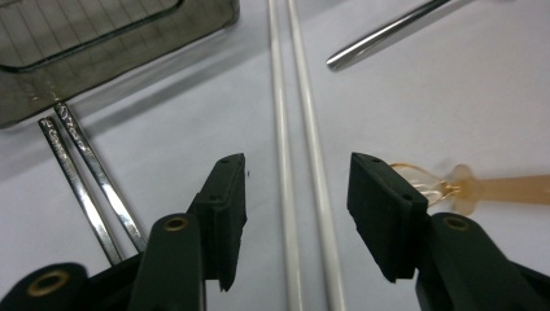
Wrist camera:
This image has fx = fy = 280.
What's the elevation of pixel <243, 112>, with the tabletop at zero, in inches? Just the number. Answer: 0.0
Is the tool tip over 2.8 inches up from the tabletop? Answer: No
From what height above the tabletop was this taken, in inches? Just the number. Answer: 5.9
